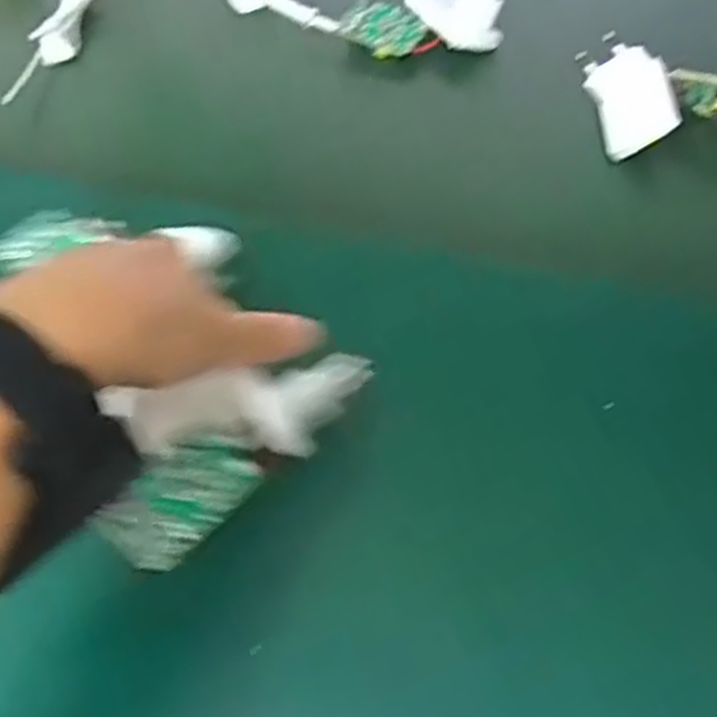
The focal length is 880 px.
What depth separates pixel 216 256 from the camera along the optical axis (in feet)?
1.356

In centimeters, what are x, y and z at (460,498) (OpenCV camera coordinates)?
(5.9, 8.1, 51.0)

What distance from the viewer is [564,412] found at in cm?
48.9

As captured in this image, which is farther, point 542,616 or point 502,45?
point 502,45

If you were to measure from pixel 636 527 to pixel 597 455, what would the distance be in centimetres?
4.2

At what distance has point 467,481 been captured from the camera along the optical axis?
51.0 cm

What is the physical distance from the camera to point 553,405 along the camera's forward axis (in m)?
0.492

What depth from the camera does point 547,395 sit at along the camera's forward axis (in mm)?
493

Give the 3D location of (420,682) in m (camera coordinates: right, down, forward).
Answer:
(0.034, 0.178, 0.494)

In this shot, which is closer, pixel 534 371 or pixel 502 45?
pixel 534 371

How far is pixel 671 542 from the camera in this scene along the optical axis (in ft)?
1.507

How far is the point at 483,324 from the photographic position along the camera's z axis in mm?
506

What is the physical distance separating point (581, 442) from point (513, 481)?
4.5cm

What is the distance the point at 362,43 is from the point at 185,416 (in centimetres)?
30.1

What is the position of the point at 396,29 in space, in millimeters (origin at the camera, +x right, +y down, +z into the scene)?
(24, -209, 552)

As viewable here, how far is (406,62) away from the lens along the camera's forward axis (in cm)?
55.3

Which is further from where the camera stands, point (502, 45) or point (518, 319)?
point (502, 45)

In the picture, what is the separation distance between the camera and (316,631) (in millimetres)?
503

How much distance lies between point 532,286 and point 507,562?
156 millimetres

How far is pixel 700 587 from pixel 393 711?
0.581 feet

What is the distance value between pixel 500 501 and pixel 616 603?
82 millimetres
